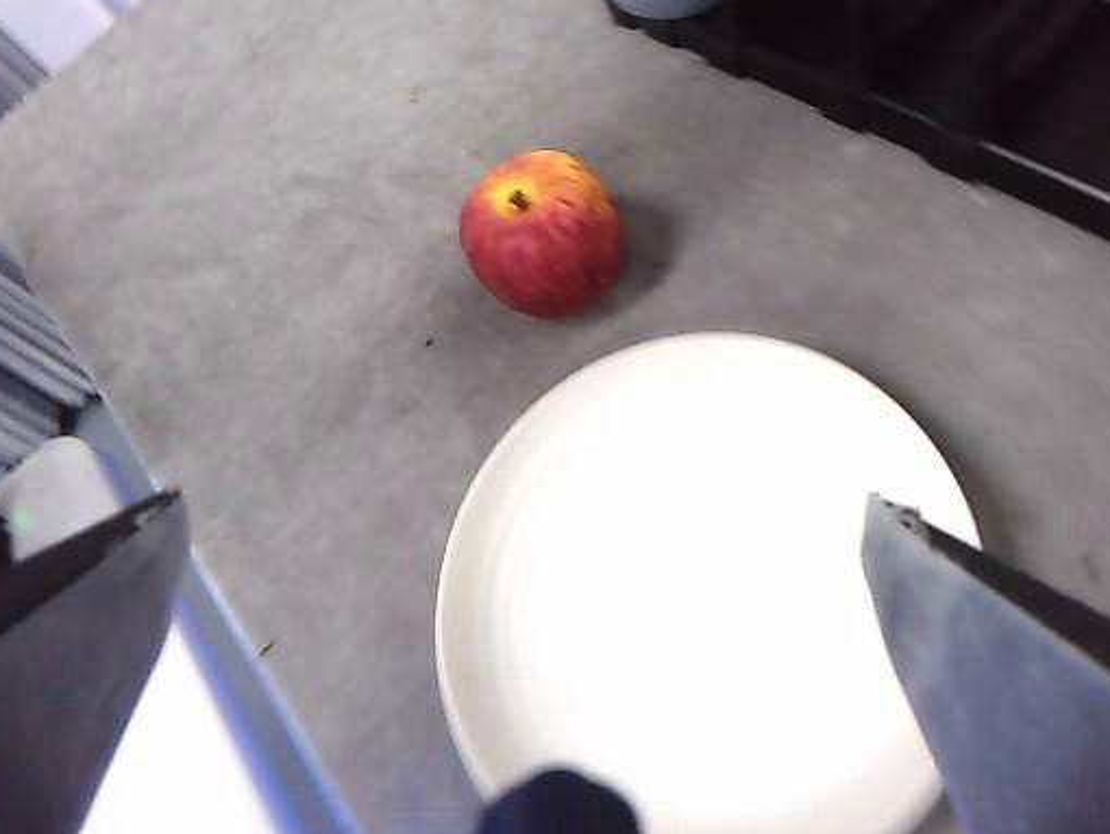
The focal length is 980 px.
true width of the apple @ x=545, y=231 = 7.8 cm.
line length the plate @ x=706, y=591 to the apple @ x=545, y=231 = 16.2 cm.
